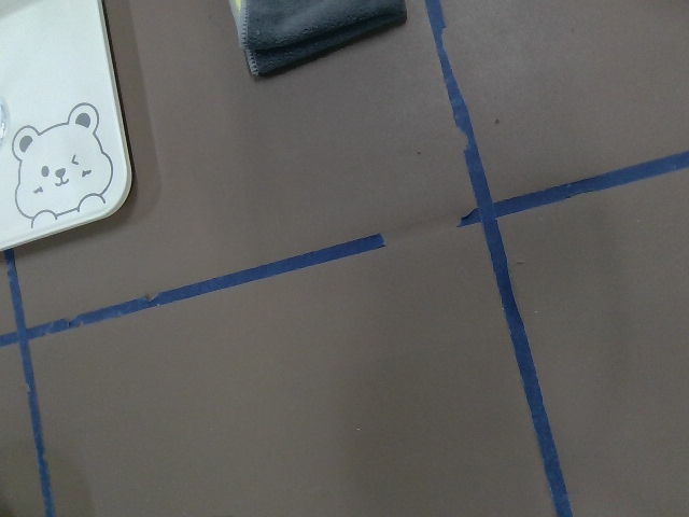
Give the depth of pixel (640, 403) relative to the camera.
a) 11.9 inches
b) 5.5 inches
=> a
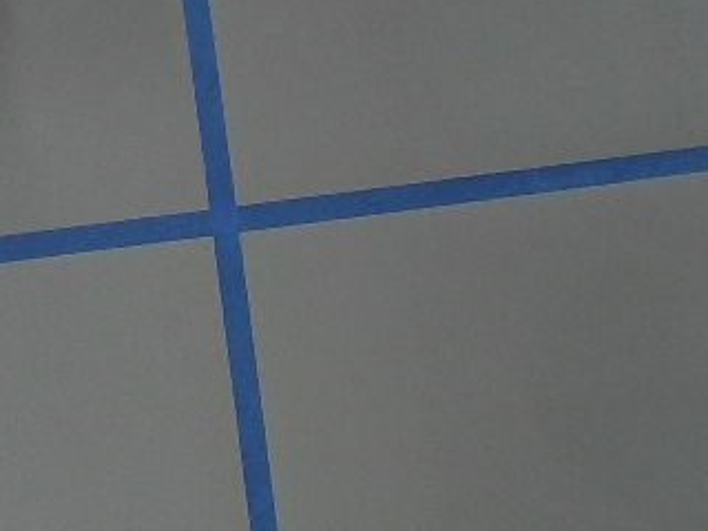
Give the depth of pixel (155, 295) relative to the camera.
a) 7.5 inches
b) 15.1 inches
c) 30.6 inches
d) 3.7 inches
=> b
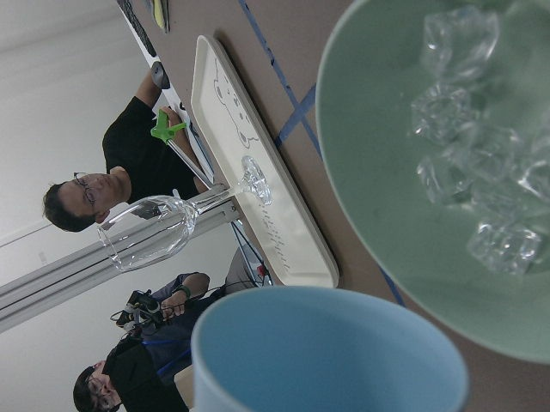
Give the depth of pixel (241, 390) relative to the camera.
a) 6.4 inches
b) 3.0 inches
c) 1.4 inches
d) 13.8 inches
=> a
